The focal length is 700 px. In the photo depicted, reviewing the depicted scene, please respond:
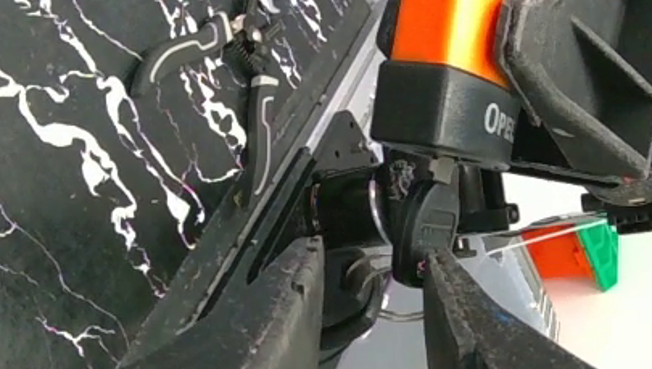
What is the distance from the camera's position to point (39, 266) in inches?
13.59

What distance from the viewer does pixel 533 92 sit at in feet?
0.489

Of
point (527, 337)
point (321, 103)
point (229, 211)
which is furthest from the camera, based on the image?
point (321, 103)

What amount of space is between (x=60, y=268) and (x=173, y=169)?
9.8 cm

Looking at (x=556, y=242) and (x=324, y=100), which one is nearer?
(x=324, y=100)

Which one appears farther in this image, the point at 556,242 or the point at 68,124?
the point at 556,242

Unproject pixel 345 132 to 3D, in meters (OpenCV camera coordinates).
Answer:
(0.018, -0.044, 0.597)

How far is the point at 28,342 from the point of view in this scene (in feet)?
1.095

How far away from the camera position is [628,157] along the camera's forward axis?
17.9cm

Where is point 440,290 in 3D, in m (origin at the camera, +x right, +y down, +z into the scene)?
(0.019, 0.017, 0.112)

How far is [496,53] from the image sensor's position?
5.35 inches

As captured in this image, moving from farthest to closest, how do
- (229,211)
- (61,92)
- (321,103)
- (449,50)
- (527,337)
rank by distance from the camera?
(321,103) > (229,211) > (61,92) > (449,50) > (527,337)

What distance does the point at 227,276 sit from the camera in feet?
1.505

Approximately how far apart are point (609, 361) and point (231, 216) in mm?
2573

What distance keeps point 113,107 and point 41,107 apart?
46mm

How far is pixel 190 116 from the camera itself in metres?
0.450

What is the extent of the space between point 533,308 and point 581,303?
2.176m

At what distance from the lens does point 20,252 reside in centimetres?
33.8

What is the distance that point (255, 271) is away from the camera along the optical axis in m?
0.471

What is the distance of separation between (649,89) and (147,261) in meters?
0.295

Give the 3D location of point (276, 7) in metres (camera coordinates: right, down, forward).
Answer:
(-0.038, -0.138, 0.547)

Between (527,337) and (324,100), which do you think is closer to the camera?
(527,337)

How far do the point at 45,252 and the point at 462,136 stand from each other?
0.894ft
